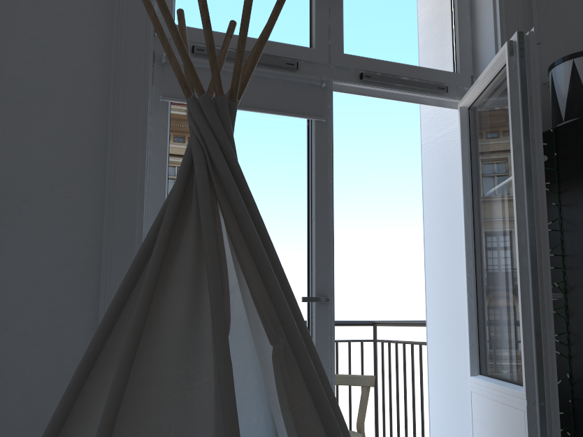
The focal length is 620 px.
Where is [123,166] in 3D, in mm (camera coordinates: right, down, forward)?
(-472, -147, 1752)

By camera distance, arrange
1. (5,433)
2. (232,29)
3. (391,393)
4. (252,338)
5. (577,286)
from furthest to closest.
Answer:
(391,393), (577,286), (5,433), (232,29), (252,338)

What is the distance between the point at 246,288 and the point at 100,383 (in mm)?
311

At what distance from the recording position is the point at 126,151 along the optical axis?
1.76 metres

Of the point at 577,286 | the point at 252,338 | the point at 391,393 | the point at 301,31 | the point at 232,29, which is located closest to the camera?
the point at 252,338

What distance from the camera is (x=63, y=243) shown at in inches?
66.9

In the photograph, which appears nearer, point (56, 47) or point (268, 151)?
point (56, 47)

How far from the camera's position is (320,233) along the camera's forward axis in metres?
2.10

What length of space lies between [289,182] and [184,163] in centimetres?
96

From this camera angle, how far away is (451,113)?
2563 mm

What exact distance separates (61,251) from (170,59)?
28.7 inches

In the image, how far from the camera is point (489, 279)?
2.08 m

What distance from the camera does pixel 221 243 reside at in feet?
3.56

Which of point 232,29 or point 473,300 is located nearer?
point 232,29

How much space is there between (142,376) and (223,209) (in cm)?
32

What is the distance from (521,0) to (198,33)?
1.25m

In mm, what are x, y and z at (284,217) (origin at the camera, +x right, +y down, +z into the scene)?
(-22, -2, 2080)

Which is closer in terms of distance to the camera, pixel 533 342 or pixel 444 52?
pixel 533 342

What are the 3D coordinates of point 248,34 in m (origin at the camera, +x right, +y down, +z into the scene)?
(-0.15, -0.63, 2.14)

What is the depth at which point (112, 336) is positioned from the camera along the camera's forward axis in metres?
1.11

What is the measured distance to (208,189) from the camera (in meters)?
1.11

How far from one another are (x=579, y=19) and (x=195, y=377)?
227cm

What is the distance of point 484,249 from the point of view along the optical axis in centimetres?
215
